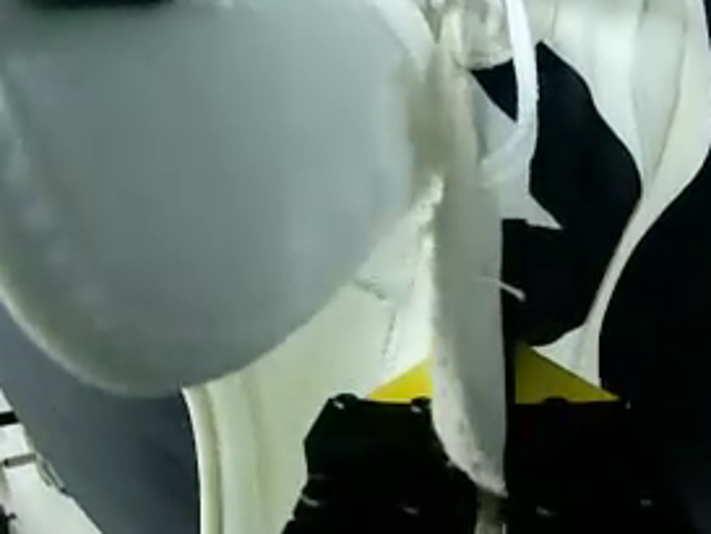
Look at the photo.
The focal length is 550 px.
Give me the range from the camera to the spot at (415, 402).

0.097 meters

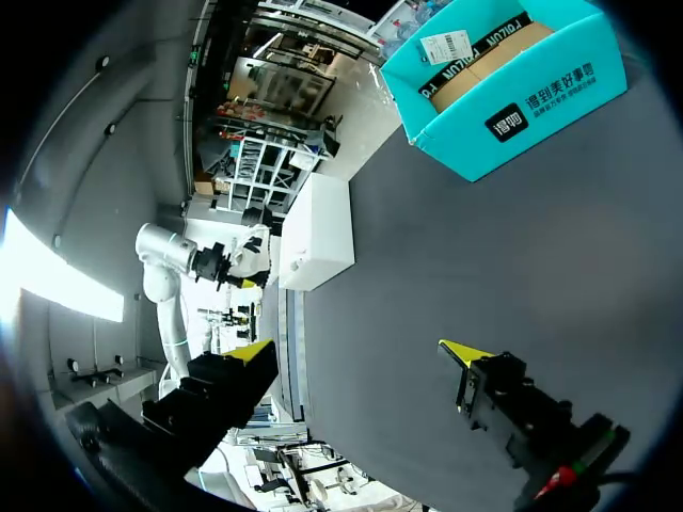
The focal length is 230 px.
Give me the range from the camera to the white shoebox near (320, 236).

0.617 meters

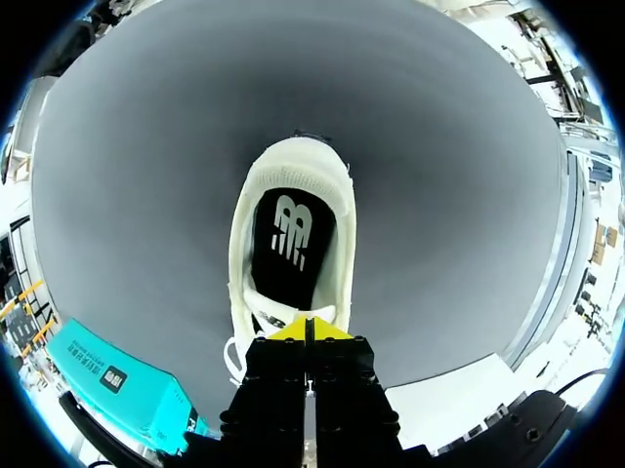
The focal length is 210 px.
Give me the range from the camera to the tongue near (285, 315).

0.108 meters

